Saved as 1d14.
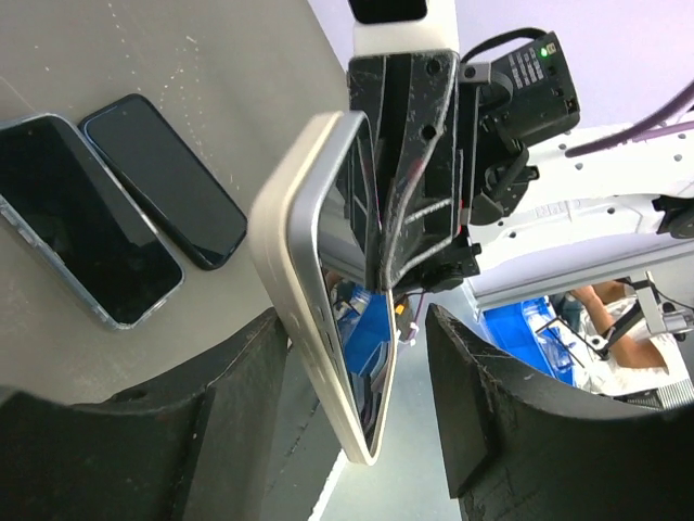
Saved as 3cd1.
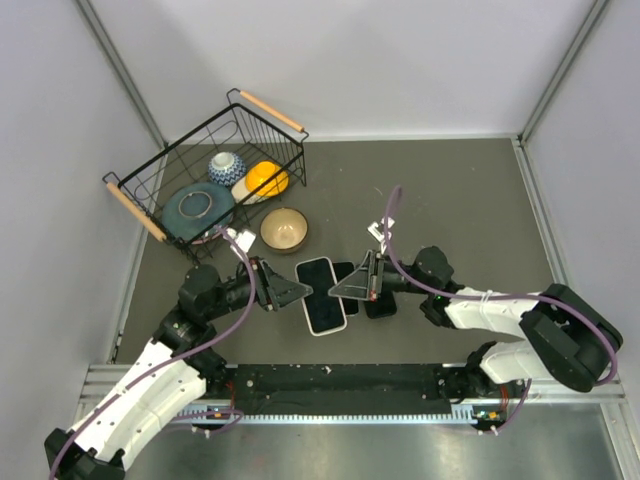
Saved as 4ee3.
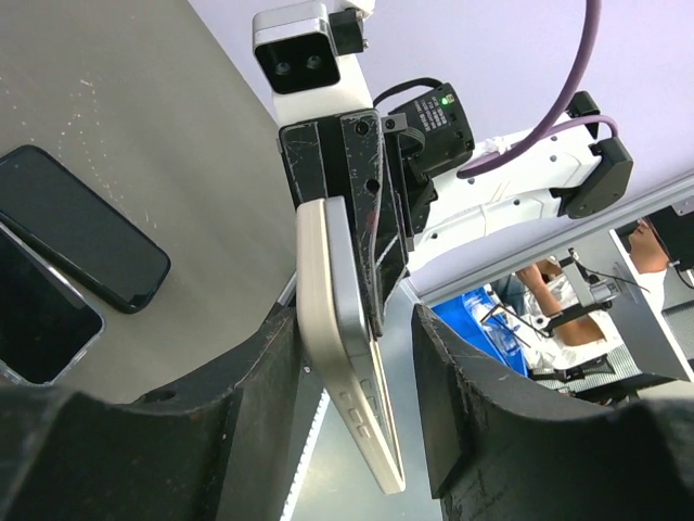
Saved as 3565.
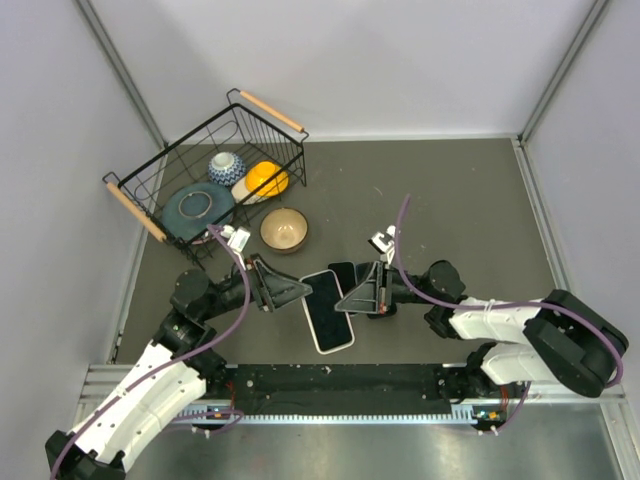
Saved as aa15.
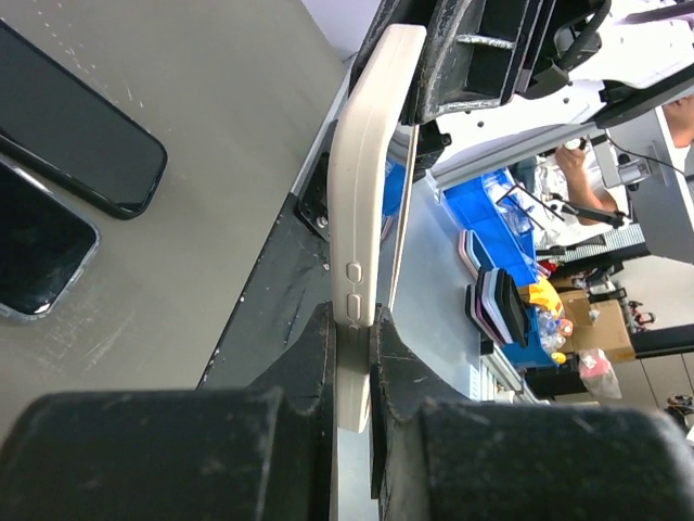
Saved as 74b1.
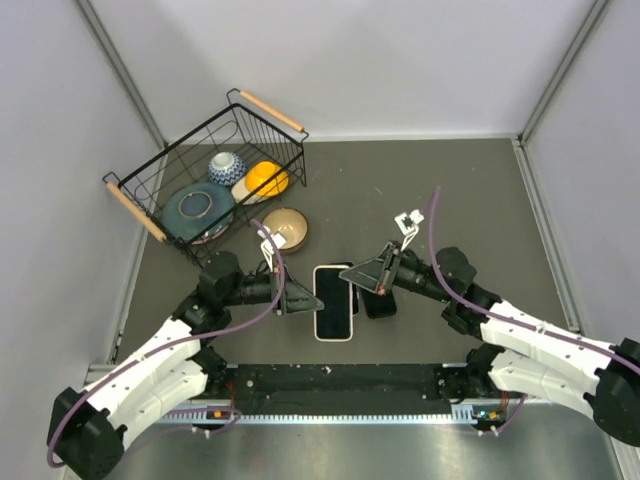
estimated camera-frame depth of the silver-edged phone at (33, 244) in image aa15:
24.3 cm
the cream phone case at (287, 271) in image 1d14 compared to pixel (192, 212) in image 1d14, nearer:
the cream phone case at (287, 271) in image 1d14
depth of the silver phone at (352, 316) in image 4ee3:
12.6 cm
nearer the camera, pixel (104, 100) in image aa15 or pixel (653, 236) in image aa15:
pixel (104, 100) in image aa15
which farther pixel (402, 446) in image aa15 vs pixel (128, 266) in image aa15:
pixel (128, 266) in image aa15
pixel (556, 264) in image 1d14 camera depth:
83.5 cm
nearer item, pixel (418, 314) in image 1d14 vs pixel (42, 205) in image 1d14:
pixel (42, 205) in image 1d14
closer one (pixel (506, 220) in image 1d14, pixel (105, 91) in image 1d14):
pixel (105, 91) in image 1d14
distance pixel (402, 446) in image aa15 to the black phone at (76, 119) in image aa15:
33.0 cm
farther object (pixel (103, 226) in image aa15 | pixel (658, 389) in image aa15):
pixel (658, 389) in image aa15
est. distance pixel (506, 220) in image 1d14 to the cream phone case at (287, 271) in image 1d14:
41.2 cm
